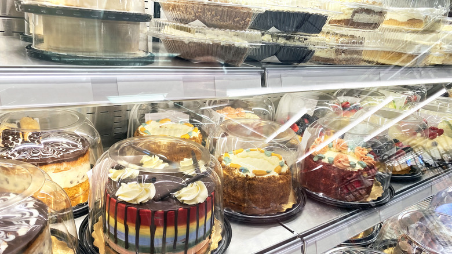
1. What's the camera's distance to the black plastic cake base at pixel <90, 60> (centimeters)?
About 88.9 cm.
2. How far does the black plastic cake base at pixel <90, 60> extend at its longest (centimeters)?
About 23.5 cm.
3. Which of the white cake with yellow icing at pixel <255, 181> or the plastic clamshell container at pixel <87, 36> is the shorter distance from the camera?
The plastic clamshell container.
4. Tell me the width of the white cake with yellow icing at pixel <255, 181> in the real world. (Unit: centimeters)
About 20.5 cm.
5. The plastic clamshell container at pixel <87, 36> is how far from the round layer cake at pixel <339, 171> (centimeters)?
About 76.9 cm.
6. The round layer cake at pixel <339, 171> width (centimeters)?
About 20.0 cm.
